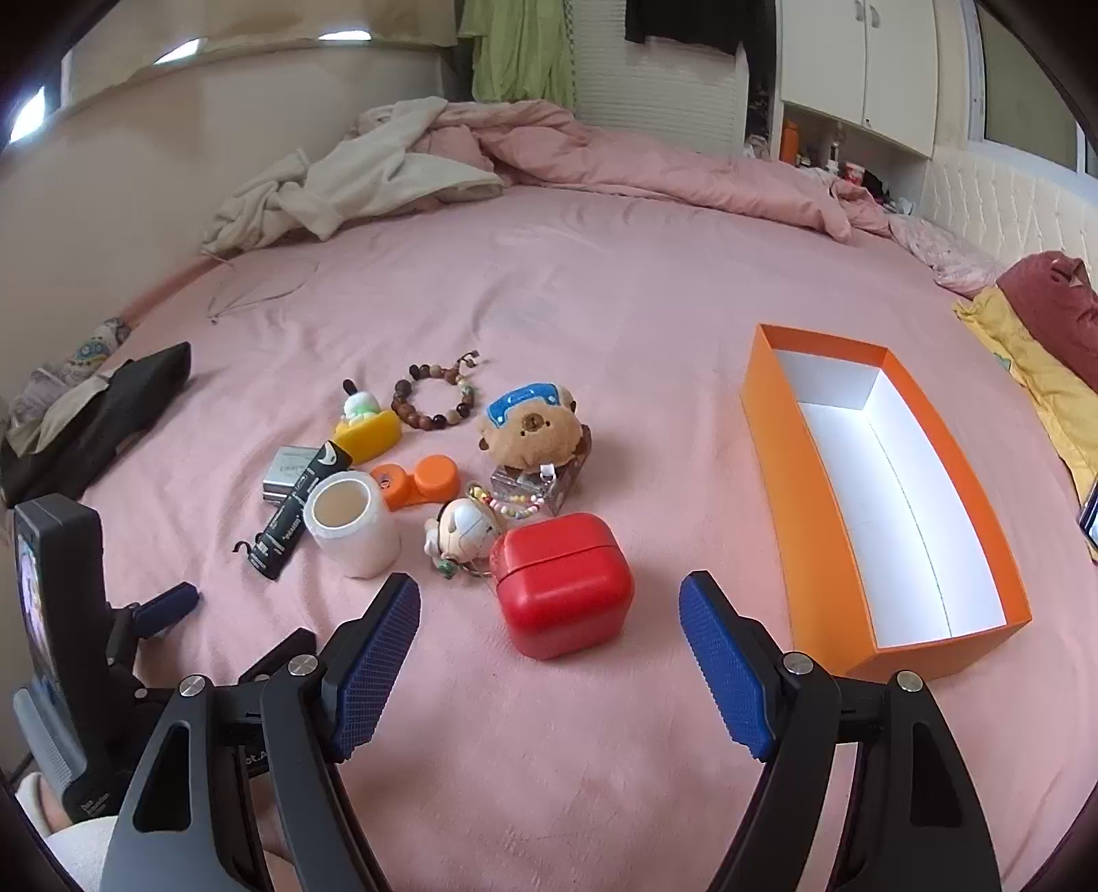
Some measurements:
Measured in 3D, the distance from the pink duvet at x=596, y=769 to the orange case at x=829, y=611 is twelve centimetres.
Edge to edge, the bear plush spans five centimetres.
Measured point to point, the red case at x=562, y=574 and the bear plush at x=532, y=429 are nine centimetres apart.
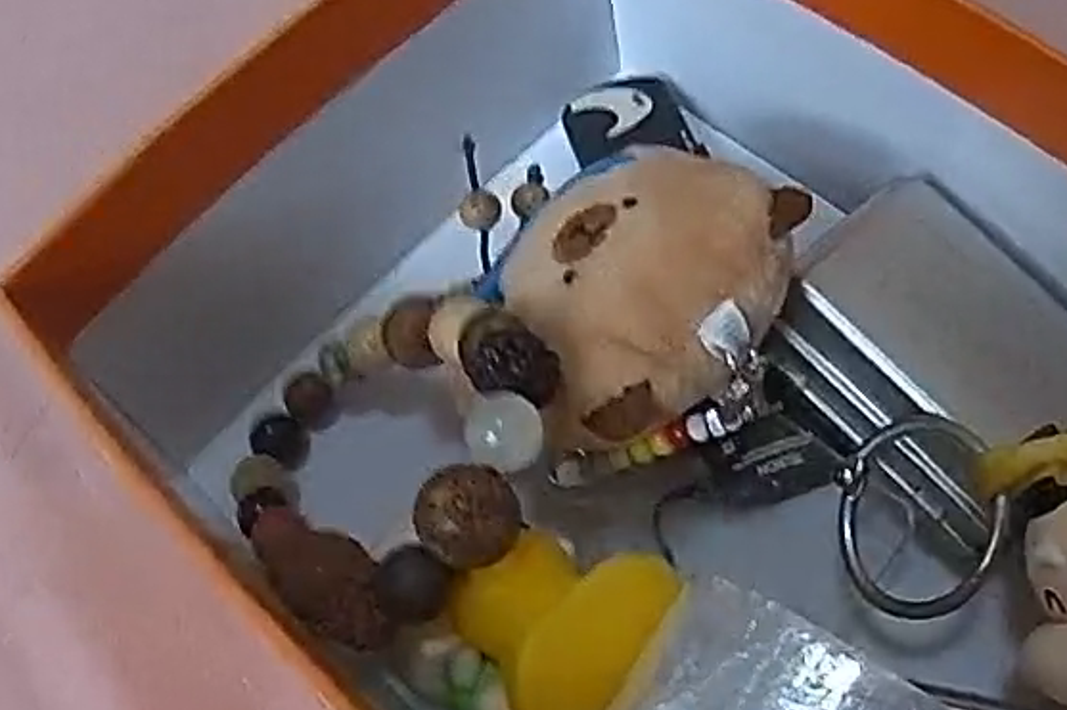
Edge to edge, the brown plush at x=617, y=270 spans four centimetres.
